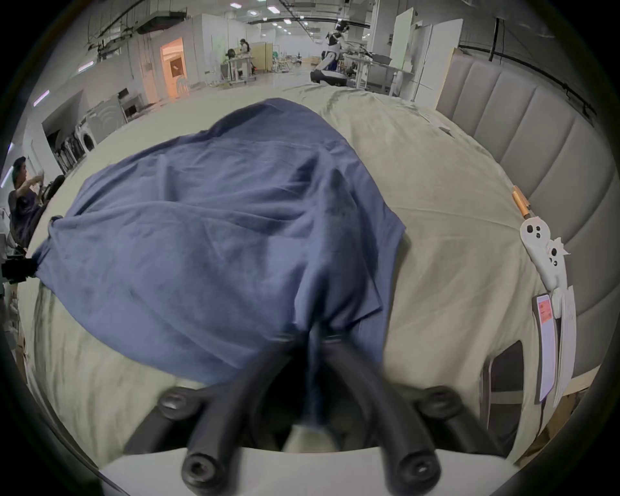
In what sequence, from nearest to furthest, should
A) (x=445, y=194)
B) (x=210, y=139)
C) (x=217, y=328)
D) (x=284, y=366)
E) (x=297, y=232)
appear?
(x=284, y=366) → (x=217, y=328) → (x=297, y=232) → (x=445, y=194) → (x=210, y=139)

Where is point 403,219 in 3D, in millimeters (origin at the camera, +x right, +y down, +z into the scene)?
(92, -29, 164)

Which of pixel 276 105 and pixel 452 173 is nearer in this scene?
pixel 452 173

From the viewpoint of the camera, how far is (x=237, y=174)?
0.619ft

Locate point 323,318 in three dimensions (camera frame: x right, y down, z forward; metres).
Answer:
(0.008, 0.043, 0.106)

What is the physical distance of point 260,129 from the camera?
9.27 inches

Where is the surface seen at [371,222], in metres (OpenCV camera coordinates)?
(0.053, -0.023, 0.153)

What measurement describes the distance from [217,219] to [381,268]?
14.2 centimetres

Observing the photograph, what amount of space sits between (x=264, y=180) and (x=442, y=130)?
21.22 inches

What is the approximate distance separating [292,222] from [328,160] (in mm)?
91

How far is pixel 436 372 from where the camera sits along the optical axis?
9.2 cm

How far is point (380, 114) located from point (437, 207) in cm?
33.2

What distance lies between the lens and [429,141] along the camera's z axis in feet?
0.963

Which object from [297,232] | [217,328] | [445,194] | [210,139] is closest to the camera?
[217,328]

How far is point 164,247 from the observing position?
127 mm

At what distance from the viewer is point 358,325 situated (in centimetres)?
11.0

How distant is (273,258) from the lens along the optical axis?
13.1cm

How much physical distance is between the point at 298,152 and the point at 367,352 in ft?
0.725

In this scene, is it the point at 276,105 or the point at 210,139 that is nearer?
the point at 210,139

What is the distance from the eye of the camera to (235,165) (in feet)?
0.650

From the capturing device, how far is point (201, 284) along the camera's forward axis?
0.383 ft

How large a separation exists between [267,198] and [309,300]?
0.103 m

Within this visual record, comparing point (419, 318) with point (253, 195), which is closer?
point (419, 318)
